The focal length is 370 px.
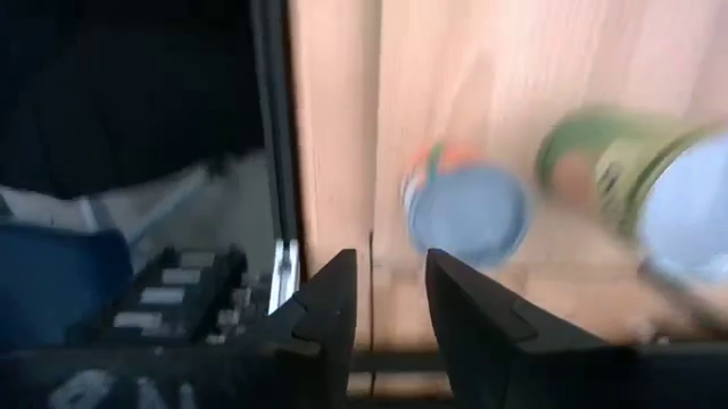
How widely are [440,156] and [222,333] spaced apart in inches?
11.82

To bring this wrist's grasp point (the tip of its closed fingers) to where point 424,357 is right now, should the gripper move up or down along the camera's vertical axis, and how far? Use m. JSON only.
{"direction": "down", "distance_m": 0.119}

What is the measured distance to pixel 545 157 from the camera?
23.4 cm

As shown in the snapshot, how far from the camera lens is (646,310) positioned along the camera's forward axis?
323 mm

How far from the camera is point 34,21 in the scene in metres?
0.364

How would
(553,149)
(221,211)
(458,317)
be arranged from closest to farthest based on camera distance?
1. (458,317)
2. (553,149)
3. (221,211)

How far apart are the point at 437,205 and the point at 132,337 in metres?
0.328

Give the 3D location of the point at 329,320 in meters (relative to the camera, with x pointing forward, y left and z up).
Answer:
(0.063, 0.006, -0.020)

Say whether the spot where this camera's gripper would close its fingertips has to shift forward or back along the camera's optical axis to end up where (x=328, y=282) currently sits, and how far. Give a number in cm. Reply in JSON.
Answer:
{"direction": "back", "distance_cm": 3.0}

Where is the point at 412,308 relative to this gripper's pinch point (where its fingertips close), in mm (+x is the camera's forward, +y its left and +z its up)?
(205, -31, -70)

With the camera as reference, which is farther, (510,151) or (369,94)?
(369,94)

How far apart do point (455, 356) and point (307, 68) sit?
239 mm

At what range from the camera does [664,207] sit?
0.488ft

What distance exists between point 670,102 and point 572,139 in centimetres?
7.2

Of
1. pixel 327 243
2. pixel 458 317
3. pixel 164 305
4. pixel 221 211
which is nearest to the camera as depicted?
pixel 458 317

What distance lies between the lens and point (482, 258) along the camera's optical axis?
0.196m

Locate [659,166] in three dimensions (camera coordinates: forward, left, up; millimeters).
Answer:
(151, -122, 16)

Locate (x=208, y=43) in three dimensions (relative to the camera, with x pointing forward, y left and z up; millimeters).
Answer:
(411, 174, 181)

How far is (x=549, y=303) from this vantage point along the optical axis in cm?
31.8

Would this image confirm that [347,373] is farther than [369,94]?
No

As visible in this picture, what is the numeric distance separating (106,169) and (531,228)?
45.9 cm

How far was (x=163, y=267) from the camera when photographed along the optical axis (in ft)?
1.557

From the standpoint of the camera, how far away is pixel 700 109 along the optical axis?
0.243 m

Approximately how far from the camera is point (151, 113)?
16.80 inches

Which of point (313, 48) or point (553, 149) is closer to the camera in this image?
point (553, 149)

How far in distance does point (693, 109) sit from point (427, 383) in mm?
295

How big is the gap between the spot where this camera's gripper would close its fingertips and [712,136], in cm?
13.8
